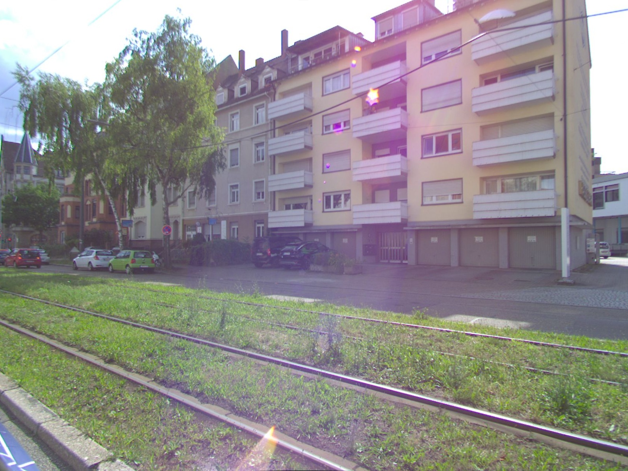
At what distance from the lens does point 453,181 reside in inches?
903

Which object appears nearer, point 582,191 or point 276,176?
point 582,191

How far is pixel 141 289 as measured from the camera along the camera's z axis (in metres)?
13.3

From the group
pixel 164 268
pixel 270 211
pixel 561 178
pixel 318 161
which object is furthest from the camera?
pixel 270 211

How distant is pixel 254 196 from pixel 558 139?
72.5ft

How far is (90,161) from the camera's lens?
26125mm

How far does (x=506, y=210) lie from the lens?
66.0 ft

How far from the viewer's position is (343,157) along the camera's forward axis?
27819 mm

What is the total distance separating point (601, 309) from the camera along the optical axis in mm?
9721

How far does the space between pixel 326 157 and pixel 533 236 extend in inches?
567

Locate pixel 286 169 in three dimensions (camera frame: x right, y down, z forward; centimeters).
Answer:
(-224, -521, 3190)

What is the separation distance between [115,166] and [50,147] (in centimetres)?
533

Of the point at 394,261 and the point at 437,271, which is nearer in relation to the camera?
the point at 437,271

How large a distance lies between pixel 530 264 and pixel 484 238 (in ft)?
8.60

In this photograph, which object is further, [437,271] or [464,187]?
[464,187]

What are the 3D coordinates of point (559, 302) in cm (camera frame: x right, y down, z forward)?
(687, 182, 1114)

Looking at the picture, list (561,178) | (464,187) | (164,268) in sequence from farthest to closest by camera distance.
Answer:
(164,268) → (464,187) → (561,178)

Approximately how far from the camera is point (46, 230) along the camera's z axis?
68.8 metres

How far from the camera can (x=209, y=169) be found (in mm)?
25376

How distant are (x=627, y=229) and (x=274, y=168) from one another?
54.6 m

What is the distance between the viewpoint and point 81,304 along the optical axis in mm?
9630

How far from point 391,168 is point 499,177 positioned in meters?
6.00

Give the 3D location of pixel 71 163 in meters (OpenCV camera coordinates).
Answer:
(-17.91, -5.18, 28.52)
